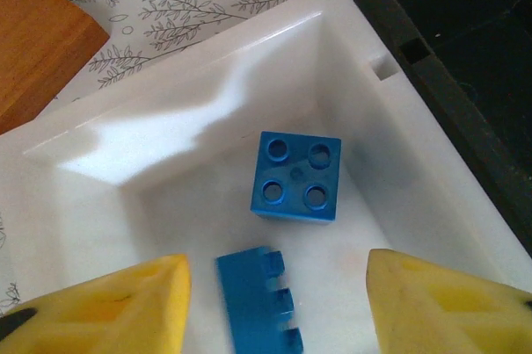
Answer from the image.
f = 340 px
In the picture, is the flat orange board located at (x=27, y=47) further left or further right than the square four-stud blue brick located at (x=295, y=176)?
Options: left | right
left
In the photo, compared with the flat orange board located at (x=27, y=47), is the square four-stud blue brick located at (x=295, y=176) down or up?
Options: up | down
down
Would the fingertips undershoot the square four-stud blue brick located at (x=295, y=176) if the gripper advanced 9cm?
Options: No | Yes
No
